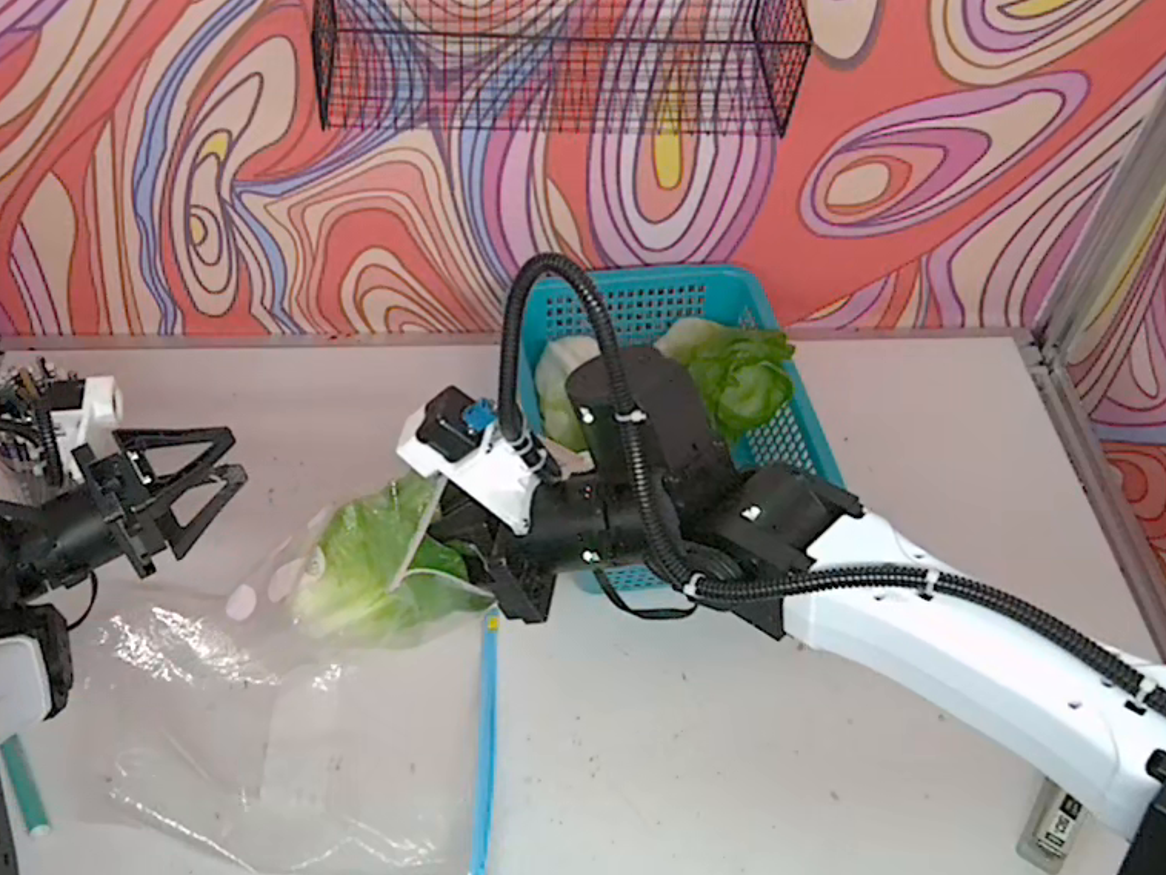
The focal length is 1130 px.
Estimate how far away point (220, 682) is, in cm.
95.4
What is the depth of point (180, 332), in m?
1.251
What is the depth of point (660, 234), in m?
1.170
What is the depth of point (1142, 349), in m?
1.119
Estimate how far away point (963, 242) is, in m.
1.187
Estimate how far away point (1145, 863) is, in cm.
45.5
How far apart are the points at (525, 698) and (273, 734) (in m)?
0.211
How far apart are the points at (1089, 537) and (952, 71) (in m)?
0.457
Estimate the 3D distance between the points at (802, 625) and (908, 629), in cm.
5.4
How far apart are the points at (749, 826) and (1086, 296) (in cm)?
70.4
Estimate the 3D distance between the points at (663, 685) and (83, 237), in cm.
73.1
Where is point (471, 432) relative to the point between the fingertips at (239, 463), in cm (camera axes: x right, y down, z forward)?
16.6, -2.0, -16.7
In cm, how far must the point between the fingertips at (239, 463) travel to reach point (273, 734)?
25.3
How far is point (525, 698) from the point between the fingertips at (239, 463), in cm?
32.4
